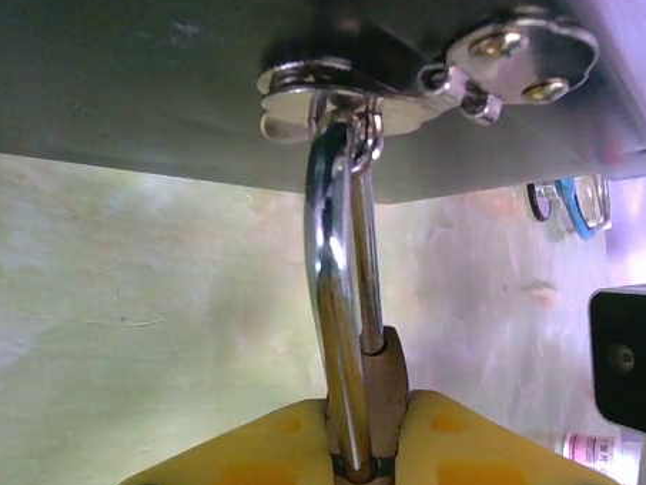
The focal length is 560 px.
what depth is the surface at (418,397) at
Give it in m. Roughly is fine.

0.09

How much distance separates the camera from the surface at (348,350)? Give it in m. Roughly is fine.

0.07

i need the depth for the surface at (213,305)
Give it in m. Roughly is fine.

0.12

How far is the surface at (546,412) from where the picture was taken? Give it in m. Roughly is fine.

0.33

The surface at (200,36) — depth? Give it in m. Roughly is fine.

0.05

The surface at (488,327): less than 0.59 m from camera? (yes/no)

Yes

